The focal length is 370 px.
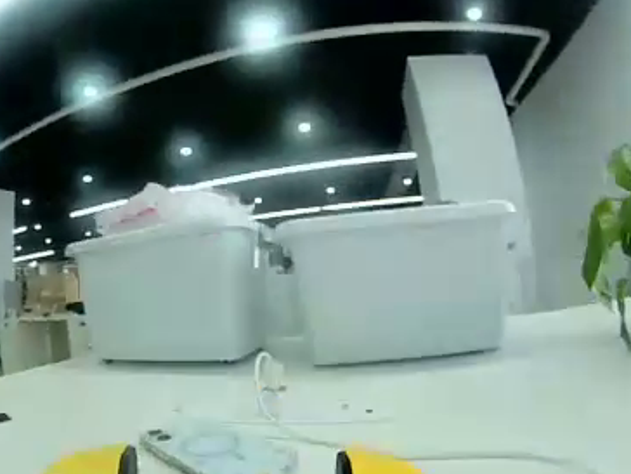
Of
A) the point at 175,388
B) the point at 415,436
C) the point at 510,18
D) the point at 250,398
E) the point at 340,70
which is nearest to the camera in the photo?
the point at 415,436

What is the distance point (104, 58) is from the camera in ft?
8.236

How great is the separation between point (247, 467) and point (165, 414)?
0.199 meters

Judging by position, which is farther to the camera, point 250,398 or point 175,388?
point 175,388

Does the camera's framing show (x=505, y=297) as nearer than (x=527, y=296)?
Yes

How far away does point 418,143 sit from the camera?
304.4 centimetres

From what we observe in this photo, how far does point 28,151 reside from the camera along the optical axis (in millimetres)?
3499

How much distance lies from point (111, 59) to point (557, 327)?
3.411 m

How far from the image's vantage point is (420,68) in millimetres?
2717

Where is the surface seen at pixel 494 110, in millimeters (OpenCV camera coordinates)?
(1474, -1027, 2586)

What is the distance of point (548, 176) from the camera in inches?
123.90

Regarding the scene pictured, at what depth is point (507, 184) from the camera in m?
2.499

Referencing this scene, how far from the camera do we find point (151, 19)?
2.283m

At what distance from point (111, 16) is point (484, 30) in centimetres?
284.2

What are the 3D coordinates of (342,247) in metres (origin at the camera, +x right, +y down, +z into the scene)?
(0.042, 0.016, 0.570)

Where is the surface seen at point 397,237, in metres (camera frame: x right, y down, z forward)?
(0.127, -0.002, 0.557)

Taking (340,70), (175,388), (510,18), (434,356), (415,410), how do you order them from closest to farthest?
1. (415,410)
2. (175,388)
3. (434,356)
4. (510,18)
5. (340,70)

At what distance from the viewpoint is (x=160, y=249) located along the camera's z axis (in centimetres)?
64.8

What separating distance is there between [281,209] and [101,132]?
3.013m

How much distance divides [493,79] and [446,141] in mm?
798

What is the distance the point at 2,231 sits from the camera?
12.216ft

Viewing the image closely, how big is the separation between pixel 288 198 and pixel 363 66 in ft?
9.241

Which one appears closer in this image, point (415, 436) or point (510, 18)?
point (415, 436)
